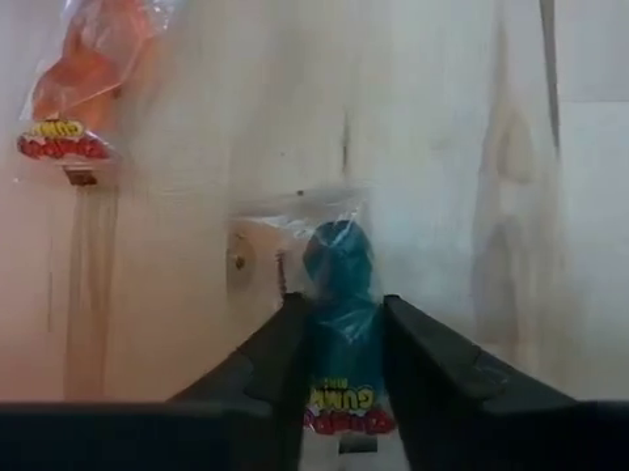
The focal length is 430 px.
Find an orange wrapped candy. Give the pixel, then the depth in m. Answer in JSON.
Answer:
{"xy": [79, 90], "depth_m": 0.114}

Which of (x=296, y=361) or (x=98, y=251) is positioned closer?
(x=296, y=361)

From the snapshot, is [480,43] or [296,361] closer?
[296,361]

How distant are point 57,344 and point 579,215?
0.139 m

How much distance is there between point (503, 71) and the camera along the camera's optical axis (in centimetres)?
11.1

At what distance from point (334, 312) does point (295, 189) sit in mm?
35

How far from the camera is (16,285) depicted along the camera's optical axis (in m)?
0.112

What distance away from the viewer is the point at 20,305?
11.1cm

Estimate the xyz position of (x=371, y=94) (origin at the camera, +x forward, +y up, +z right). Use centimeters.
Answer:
(11.2, 3.7, 1.5)

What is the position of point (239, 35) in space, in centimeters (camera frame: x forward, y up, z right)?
(11.5, 5.4, -2.1)

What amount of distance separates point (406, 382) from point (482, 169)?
5.8cm

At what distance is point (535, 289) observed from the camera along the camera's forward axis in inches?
4.15

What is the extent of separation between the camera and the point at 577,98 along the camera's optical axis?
109mm

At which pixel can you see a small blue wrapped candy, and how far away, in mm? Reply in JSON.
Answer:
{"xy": [341, 283], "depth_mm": 95}

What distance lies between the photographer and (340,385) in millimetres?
90

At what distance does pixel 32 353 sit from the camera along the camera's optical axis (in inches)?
4.33

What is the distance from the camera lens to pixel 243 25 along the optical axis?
115 millimetres

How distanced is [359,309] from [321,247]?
0.016m
